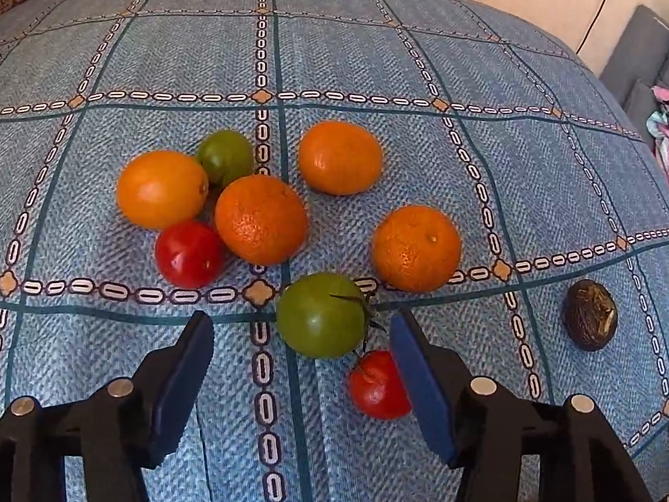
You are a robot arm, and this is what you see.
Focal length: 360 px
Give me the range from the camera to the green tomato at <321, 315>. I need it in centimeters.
approx. 11.9 centimeters
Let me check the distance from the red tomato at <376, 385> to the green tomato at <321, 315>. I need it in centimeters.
approx. 3.3 centimeters
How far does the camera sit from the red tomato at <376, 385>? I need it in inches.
approx. 4.6 inches
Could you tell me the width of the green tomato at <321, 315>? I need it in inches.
approx. 1.3 inches
